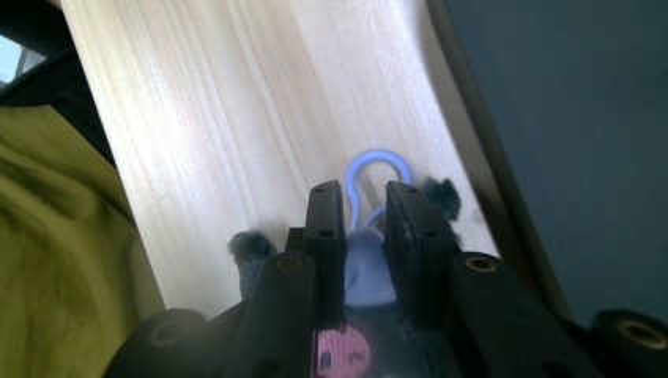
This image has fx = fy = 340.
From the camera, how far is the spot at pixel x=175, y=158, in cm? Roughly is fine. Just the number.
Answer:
16
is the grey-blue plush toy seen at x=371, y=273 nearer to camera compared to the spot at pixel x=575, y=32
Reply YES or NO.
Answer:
YES.
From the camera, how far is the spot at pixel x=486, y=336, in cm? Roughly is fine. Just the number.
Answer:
5
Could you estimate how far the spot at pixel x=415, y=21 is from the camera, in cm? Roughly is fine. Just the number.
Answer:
14
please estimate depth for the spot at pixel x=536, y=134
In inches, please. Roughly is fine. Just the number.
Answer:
5
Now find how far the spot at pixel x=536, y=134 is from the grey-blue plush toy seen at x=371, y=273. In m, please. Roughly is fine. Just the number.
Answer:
0.09
